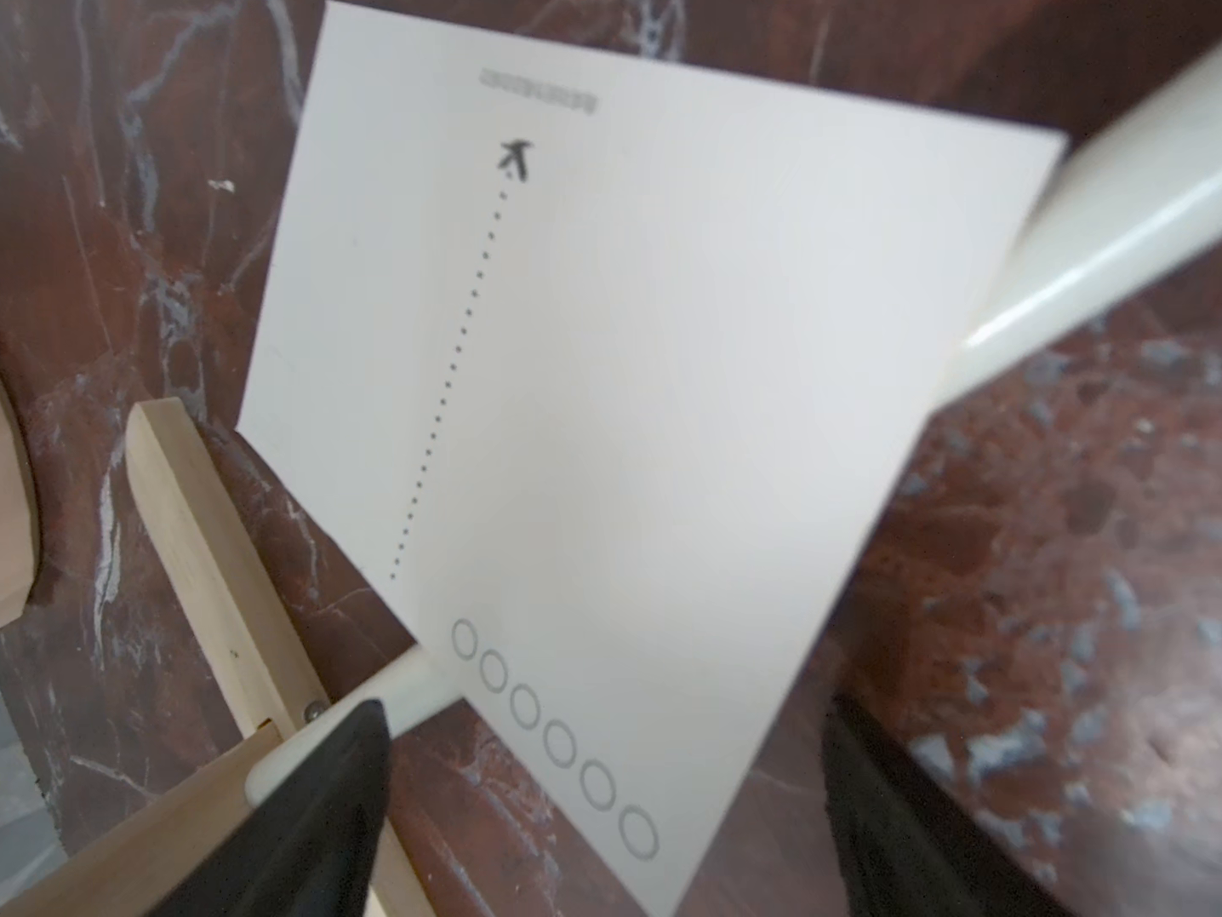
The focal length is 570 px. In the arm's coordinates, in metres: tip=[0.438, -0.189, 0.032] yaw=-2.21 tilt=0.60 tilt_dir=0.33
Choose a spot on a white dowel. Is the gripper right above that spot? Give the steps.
White dowel: pixel (1173, 160)
Where the gripper would land: (655, 664)
Gap right in the image ≈ 0.061 m
Gap up in the image ≈ 0.076 m
Image right, in the arm's axes = (cos(yaw), sin(yaw)) = (cos(-2.21), sin(-2.21)) = (-0.597, -0.803)
Image up, in the arm's axes = (-sin(yaw), cos(yaw)) = (0.803, -0.597)
Move = gap right * image right + gap up * image up = 0.061 * (-0.597, -0.803) + 0.076 * (0.803, -0.597) = (0.025, -0.094) m
Target = tip + move = (0.438, -0.189) + (0.025, -0.094) = (0.463, -0.283) m
Length of the move = sqrt(0.025^2 + (-0.094)^2) = 0.097 m
Lined up (within 0.02 m)? 0.097 >= 0.02, so no
